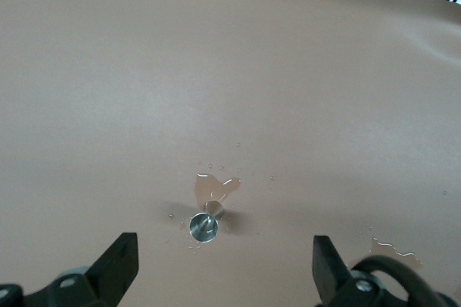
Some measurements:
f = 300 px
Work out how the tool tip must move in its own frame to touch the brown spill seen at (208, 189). Left by 6.2 cm / down by 7.8 cm / forward by 42.9 cm
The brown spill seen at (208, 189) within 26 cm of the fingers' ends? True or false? False
